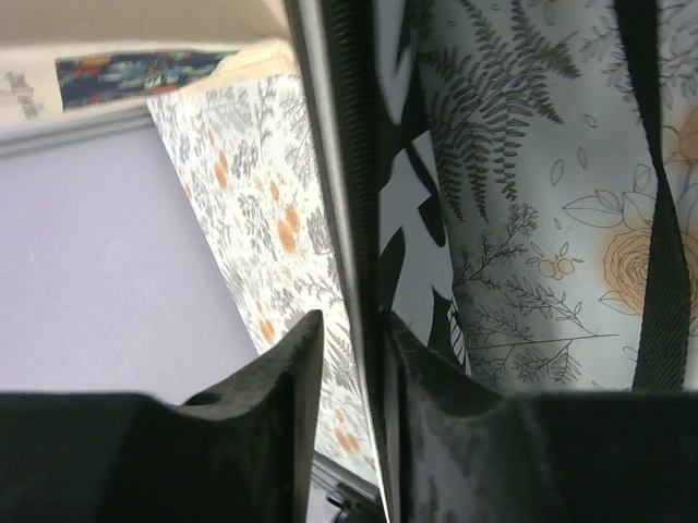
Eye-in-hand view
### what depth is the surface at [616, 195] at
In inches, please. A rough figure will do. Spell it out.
Seven inches.

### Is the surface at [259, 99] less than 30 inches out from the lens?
Yes.

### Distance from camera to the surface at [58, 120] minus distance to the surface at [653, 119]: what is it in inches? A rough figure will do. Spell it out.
Twenty-three inches.

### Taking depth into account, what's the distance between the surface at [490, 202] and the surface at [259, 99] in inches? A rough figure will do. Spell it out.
Eleven inches.

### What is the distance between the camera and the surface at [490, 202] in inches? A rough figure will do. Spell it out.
Nine inches.

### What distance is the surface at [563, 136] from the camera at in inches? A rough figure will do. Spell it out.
Seven inches.

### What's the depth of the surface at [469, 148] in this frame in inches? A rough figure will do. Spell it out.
Nine inches.

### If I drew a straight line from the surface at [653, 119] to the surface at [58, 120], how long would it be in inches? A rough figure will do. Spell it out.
Thirty-five inches.

